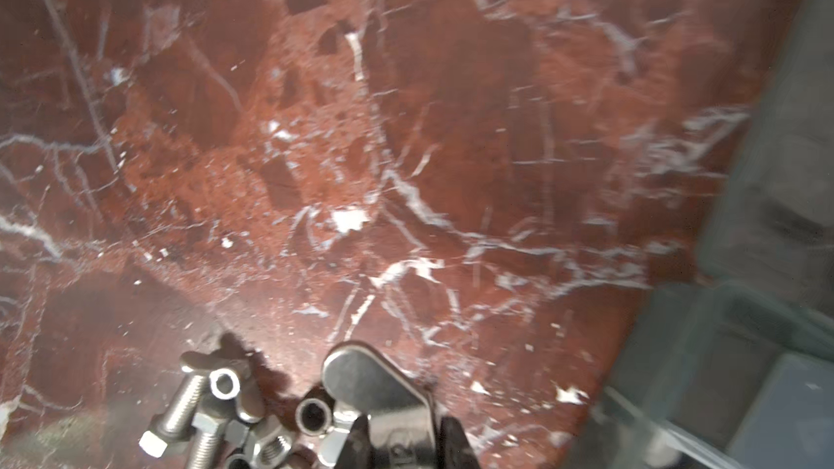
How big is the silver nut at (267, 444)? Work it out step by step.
Physical size ≈ 2.6 cm
Opposite edges: (252, 428), (283, 460)
Size in the image = √((283 − 252)² + (460 − 428)²) = 45 px
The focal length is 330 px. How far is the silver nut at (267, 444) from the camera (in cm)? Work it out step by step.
Distance from the camera = focal length × physical size / size in the image = 330 × 2.6 / 45 = 19.1 cm
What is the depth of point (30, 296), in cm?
21.9
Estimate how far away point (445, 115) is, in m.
0.193
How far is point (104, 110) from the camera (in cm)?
21.3
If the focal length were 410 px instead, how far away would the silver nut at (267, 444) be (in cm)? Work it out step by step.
Distance from the camera = focal length × physical size / size in the image = 410 × 2.6 / 45 = 23.7 cm
